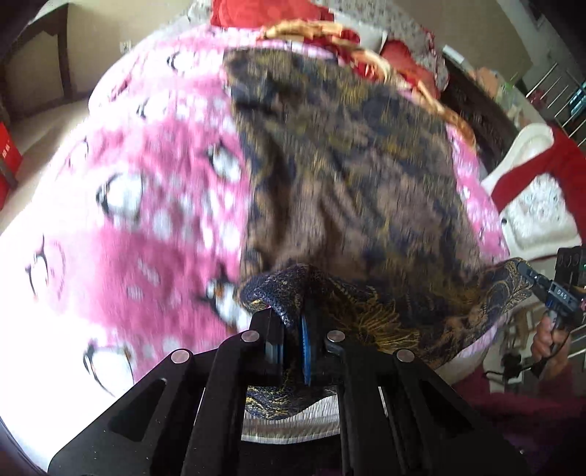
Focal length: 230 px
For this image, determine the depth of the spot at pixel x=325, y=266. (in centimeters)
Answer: Roughly 20.3 cm.
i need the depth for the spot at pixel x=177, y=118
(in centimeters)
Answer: Roughly 20.4 cm.
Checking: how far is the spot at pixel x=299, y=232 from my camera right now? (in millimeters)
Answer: Roughly 205 mm.
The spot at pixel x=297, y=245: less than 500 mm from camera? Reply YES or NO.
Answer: YES.
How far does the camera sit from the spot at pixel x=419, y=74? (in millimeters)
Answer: Roughly 726 mm.
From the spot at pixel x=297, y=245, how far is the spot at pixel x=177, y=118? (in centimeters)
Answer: Roughly 19.3 cm.
